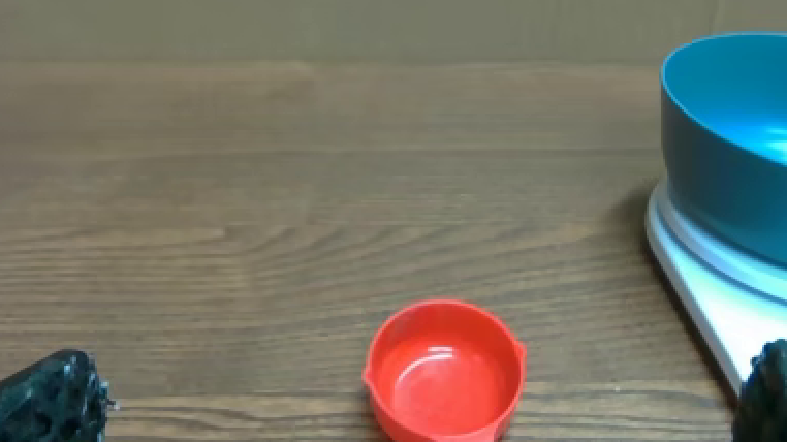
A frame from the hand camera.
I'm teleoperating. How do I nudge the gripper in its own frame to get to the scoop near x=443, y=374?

Right 0.6 cm / down 14.4 cm / forward 14.9 cm.

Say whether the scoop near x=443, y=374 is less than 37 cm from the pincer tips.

Yes.

